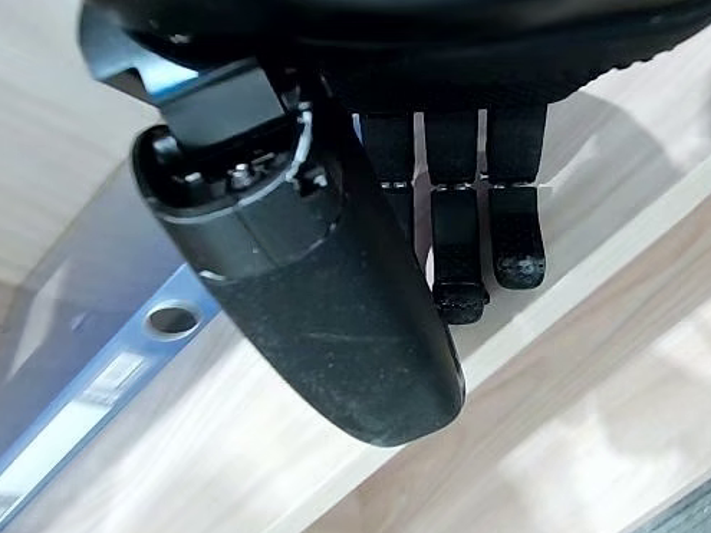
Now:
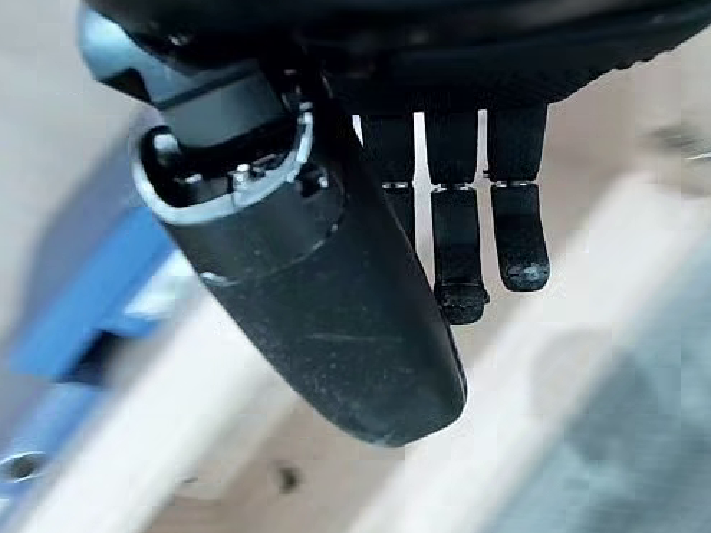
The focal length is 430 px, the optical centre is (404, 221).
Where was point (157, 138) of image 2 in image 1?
on the gripper
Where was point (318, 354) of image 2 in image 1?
on the gripper
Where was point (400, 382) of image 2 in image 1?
on the gripper
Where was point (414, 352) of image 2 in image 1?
on the gripper
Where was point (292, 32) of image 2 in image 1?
on the gripper
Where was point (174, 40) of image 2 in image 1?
on the gripper
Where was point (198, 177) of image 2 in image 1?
on the gripper
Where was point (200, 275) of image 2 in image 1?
on the gripper
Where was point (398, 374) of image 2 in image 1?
on the gripper
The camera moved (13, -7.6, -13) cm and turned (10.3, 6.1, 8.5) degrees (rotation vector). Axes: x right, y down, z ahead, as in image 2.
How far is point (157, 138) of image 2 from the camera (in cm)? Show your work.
Match in image 1: it moves with the camera, so can't triangulate
Depth by eye ≈ 6.0 cm
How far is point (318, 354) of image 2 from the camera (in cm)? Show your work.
Match in image 1: it moves with the camera, so can't triangulate
Depth by eye ≈ 6.9 cm
